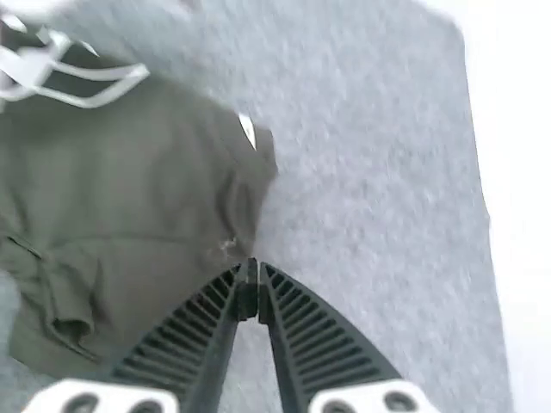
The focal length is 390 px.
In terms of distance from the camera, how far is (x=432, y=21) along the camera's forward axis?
1.806 ft

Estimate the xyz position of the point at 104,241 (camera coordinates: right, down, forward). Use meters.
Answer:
(-0.120, 0.023, 0.260)

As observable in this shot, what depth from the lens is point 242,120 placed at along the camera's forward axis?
1.118ft

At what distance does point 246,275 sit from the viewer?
127 mm

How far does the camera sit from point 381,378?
8.2 centimetres

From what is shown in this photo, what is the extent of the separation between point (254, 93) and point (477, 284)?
34.5 cm

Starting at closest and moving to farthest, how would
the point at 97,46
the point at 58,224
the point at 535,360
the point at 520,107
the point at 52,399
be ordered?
1. the point at 52,399
2. the point at 58,224
3. the point at 97,46
4. the point at 535,360
5. the point at 520,107

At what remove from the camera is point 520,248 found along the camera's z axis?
0.503 m

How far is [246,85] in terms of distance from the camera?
0.352 meters

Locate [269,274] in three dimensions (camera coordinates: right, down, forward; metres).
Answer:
(-0.005, 0.023, 0.130)

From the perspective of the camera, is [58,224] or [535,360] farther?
[535,360]

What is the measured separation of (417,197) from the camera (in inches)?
17.59

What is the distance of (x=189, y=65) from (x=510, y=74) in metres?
0.467

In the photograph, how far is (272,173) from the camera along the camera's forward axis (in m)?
0.346

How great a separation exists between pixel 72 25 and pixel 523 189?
539 millimetres

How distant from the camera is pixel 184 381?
3.16 inches

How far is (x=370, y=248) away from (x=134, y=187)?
0.230 m

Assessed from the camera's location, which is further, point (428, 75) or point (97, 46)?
point (428, 75)

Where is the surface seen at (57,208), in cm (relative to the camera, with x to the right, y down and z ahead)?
(-14.5, 0.1, 25.0)

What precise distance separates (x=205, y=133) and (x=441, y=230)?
29.7cm

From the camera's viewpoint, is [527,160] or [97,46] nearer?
[97,46]

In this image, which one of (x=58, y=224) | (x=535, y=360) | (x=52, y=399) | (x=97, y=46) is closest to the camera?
(x=52, y=399)

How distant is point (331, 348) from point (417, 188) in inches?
15.30
